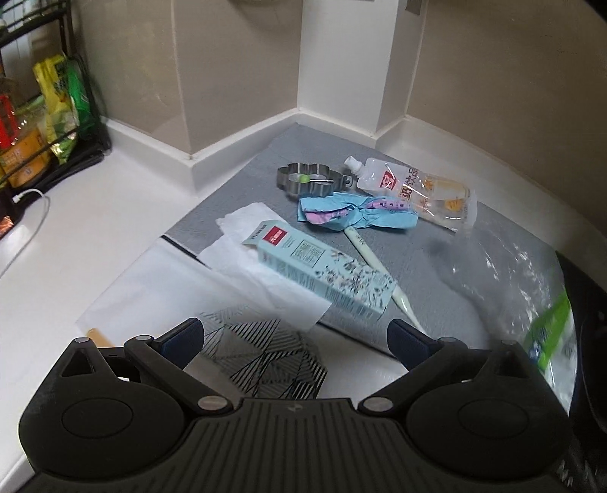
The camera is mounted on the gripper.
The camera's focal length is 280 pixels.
Along the camera's viewing axis, point (x=100, y=162) is forty-three centimetres out.
Point (x=364, y=212) sits thirty-two centimetres from the camera.
Point (x=429, y=61) sits thirty-eight centimetres from the camera.
The picture puts point (x=434, y=347) at a depth of ten centimetres.
The camera sees point (x=149, y=310) at a depth of twenty-three centimetres.
Along the camera's viewing axis, point (x=266, y=218) is thirty-three centimetres out.
